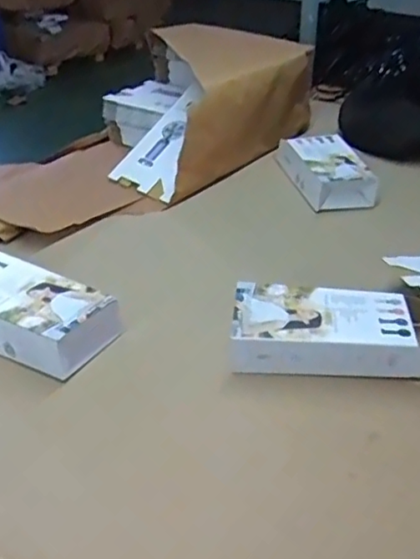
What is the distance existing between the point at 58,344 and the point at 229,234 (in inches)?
21.22

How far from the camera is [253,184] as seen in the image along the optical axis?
105.2cm

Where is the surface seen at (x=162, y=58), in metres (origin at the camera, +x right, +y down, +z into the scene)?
(-0.095, -0.445, 1.203)

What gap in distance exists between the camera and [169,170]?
0.962 metres

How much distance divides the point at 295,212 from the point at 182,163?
20.1 cm

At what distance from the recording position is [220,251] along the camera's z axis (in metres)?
1.078

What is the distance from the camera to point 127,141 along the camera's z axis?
45.30 inches

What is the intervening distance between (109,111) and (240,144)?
0.279m

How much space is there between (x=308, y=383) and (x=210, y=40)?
766mm

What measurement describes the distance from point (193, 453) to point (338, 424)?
0.144 metres

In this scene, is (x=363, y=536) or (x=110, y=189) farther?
(x=110, y=189)

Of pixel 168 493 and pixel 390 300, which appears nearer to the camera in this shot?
pixel 168 493

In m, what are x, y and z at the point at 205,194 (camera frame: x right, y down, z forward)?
(-0.007, -0.159, 1.103)

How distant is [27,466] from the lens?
0.563 m

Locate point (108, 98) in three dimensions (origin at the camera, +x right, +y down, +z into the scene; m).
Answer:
(-0.194, -0.346, 1.138)

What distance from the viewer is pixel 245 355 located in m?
0.596

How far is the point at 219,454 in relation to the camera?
55.1cm

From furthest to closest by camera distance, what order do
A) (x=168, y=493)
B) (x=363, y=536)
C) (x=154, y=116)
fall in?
(x=154, y=116)
(x=168, y=493)
(x=363, y=536)

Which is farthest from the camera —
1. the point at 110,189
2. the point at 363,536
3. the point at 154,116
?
the point at 154,116

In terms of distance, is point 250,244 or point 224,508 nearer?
point 224,508

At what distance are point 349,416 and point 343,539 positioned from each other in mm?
112

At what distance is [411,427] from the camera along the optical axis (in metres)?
0.556

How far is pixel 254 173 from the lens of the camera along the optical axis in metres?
1.083
